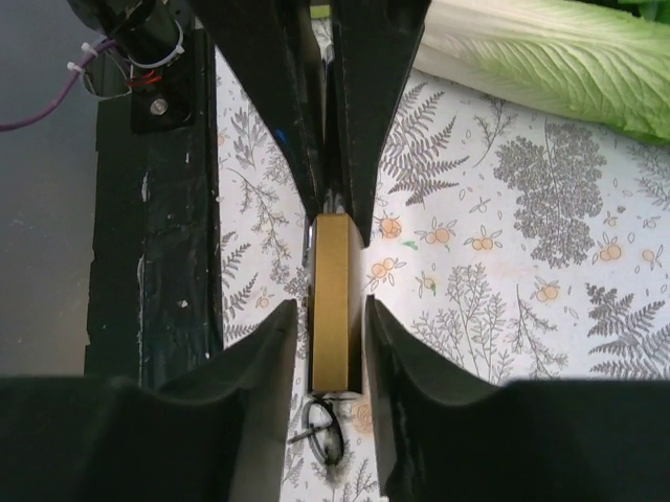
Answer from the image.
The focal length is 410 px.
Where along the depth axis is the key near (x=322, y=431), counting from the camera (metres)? 0.316 metres
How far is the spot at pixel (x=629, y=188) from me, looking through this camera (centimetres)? 33.2 centimetres
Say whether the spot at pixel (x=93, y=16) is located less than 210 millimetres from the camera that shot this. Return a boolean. false
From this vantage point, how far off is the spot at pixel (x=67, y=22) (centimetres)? 50.0 centimetres
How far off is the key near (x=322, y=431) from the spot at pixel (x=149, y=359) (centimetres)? 16.5 centimetres
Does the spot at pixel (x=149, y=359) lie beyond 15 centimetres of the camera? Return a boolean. true
